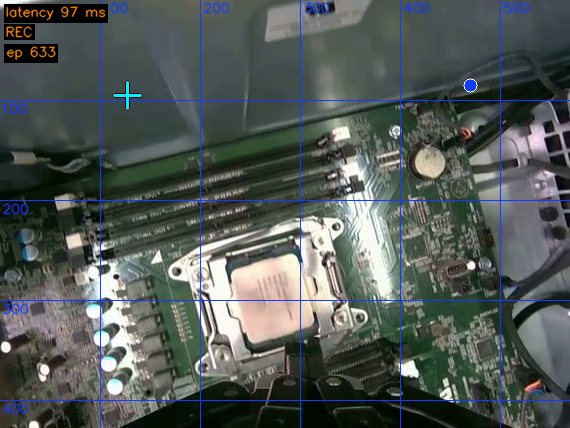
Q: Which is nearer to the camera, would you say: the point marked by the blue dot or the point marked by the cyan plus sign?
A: The point marked by the cyan plus sign is closer to the camera.
